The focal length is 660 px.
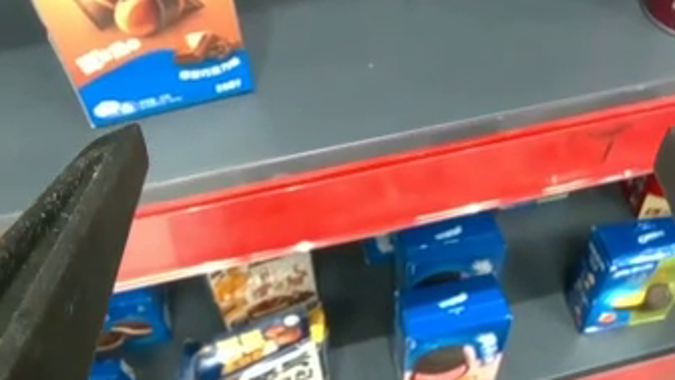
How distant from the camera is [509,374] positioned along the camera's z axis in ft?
2.23

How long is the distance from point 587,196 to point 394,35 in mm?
523

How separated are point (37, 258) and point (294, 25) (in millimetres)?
317

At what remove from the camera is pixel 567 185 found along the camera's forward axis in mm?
354

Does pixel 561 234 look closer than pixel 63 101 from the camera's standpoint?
No

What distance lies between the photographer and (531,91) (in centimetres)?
34.4

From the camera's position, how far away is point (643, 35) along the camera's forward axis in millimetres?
371

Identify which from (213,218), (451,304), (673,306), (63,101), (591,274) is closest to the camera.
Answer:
(213,218)

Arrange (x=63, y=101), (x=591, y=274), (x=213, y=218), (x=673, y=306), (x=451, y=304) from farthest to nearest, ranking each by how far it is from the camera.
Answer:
(x=673, y=306)
(x=591, y=274)
(x=451, y=304)
(x=63, y=101)
(x=213, y=218)

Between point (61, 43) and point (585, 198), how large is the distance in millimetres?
676

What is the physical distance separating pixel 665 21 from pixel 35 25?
1.235ft

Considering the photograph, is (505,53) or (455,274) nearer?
(505,53)

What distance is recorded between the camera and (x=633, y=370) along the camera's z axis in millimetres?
683

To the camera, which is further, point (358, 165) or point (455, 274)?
point (455, 274)

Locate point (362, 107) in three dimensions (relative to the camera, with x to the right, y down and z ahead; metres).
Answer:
(0.014, -0.043, 0.343)

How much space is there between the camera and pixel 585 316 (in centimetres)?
68.2

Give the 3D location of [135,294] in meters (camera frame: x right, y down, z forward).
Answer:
(-0.201, 0.105, 0.667)

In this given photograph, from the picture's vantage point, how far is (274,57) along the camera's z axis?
0.38 meters

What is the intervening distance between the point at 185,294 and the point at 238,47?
1.560 ft

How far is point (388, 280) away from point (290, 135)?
0.45m

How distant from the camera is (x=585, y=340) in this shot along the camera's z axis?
697 mm

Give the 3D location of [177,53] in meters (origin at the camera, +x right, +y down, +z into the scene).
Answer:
(-0.077, -0.066, 0.321)

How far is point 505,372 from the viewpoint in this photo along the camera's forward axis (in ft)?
2.23
